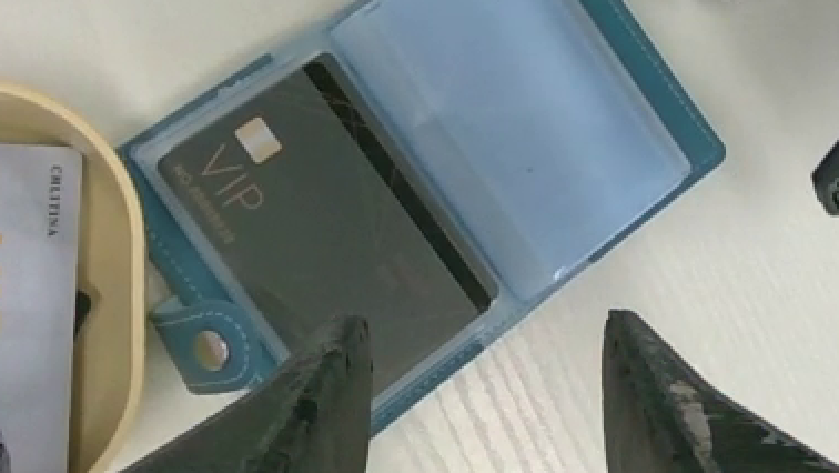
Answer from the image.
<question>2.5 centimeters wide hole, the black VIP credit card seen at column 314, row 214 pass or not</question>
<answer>no</answer>
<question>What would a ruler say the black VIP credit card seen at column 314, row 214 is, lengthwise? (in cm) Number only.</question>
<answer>8.5</answer>
